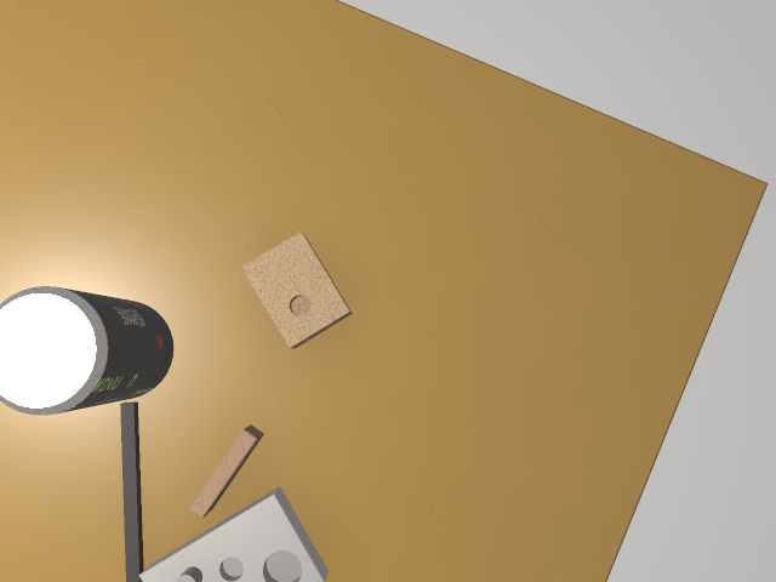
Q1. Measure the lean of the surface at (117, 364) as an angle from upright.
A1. 0 degrees

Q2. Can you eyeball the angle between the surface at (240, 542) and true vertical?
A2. 90 degrees

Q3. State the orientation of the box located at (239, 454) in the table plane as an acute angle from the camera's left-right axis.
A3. 56 degrees

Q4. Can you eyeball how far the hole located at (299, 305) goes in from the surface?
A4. 1.0 centimetres

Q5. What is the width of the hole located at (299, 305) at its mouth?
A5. 1.3 centimetres

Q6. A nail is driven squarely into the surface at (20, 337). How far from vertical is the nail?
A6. 0 degrees

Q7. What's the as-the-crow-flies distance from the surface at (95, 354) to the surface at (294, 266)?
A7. 13.9 centimetres

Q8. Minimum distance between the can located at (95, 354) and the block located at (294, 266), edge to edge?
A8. 6.4 centimetres

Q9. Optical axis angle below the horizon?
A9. 86 degrees

